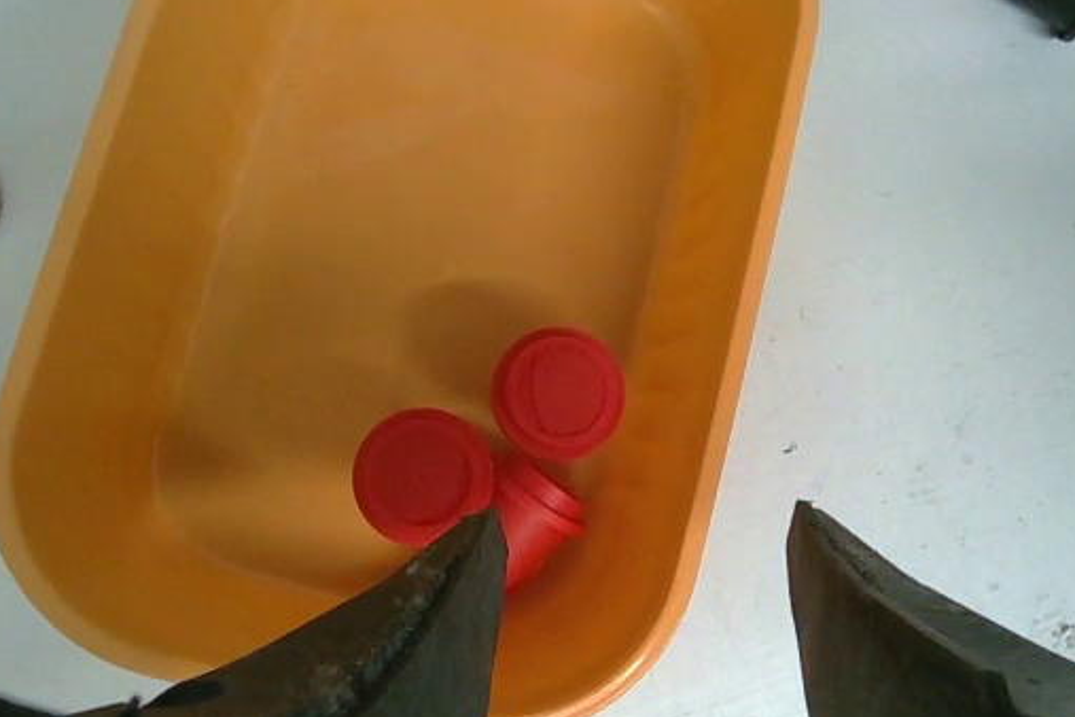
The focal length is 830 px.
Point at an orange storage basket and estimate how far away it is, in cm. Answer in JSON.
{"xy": [107, 387], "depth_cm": 21.4}
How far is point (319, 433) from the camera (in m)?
0.252
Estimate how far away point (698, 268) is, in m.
0.250
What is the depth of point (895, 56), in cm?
30.1
